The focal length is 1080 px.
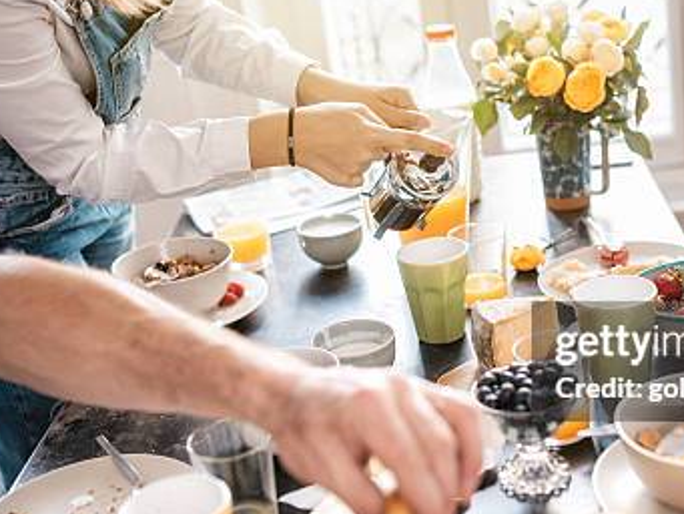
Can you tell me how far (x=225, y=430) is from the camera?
1071 mm

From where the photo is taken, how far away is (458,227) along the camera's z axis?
1.60m

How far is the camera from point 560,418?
1.06 meters

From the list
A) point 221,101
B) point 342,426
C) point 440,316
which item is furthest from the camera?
point 221,101

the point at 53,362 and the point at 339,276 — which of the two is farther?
the point at 339,276

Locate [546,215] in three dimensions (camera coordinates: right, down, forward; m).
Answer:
(0.35, -0.07, 1.83)

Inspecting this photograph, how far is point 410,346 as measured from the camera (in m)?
1.45

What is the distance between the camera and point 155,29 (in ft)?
6.42

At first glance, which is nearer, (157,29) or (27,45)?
(27,45)

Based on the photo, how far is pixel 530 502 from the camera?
3.48 ft

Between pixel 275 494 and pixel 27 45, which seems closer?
pixel 275 494

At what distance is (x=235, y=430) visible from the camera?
107 cm

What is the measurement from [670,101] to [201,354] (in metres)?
2.14

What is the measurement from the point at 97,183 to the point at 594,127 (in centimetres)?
79

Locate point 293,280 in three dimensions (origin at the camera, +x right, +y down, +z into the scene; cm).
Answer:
(-8, 4, 173)

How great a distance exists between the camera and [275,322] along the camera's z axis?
62.3 inches

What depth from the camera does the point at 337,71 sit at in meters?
2.89

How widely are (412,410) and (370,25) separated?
2.10 meters

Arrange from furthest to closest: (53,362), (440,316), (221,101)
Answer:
(221,101)
(440,316)
(53,362)

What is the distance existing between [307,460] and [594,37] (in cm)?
102

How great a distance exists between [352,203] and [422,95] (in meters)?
0.23

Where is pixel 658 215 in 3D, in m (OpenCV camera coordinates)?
(0.53, -0.07, 1.77)

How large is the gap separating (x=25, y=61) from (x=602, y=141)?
91 cm
